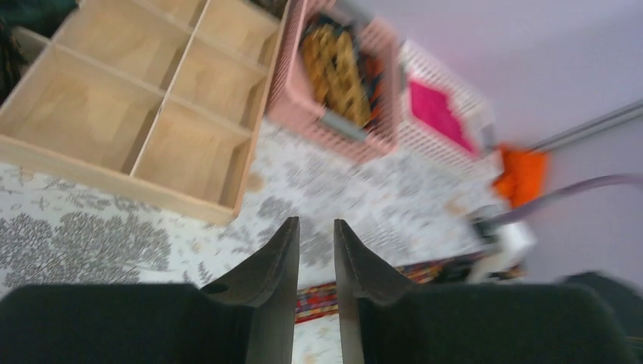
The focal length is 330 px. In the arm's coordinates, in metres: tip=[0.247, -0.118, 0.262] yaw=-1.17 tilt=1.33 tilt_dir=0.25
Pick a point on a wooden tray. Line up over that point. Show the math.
Wooden tray: pixel (133, 109)
Spot straight below the gripper: (192, 286)
Offset right in the image ≈ -0.100 m
Offset up in the image ≈ 0.192 m
Image right, in the arm's axes = (cos(yaw), sin(yaw)) = (cos(-1.17), sin(-1.17)) = (0.390, -0.921)
Image up, in the arm's axes = (-sin(yaw), cos(yaw)) = (0.921, 0.390)
Move = offset right × image right + offset up × image up = -0.100 × (0.390, -0.921) + 0.192 × (0.921, 0.390) = (0.138, 0.167) m
Goal = tip + move = (0.247, -0.118) + (0.138, 0.167) = (0.385, 0.049) m
Length of the move = √(0.138² + 0.167²) = 0.217 m
Lined up before moving (within 0.02 m)? 0.217 ≥ 0.02, so no
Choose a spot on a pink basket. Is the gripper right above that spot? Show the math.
Pink basket: pixel (296, 111)
Spot straight below the gripper: (192, 286)
Offset right in the image ≈ 0.095 m
Offset up in the image ≈ 0.241 m
Image right, in the arm's axes = (cos(yaw), sin(yaw)) = (cos(-1.17), sin(-1.17)) = (0.390, -0.921)
Image up, in the arm's axes = (-sin(yaw), cos(yaw)) = (0.921, 0.390)
Move = offset right × image right + offset up × image up = 0.095 × (0.390, -0.921) + 0.241 × (0.921, 0.390) = (0.259, 0.006) m
Goal = tip + move = (0.247, -0.118) + (0.259, 0.006) = (0.506, -0.112) m
Length of the move = √(0.259² + 0.006²) = 0.259 m
Lined up (within 0.02 m)? 0.259 ≥ 0.02, so no
